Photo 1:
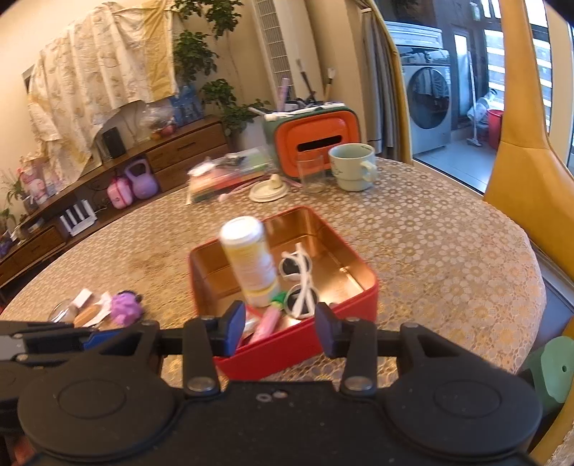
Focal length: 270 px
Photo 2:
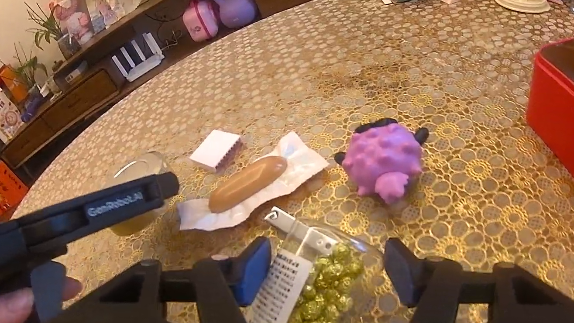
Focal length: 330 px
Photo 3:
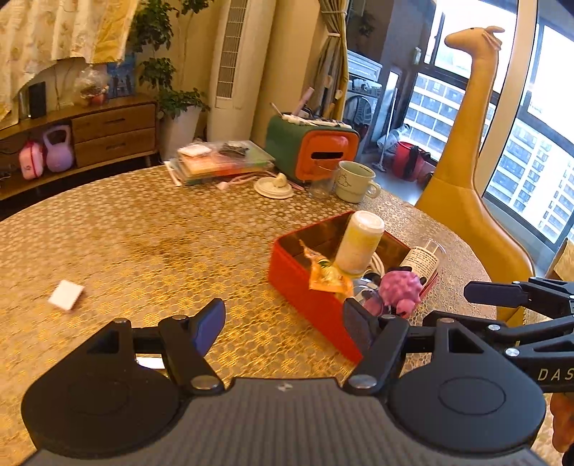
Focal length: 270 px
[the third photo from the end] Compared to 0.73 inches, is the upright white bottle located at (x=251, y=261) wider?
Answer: Yes
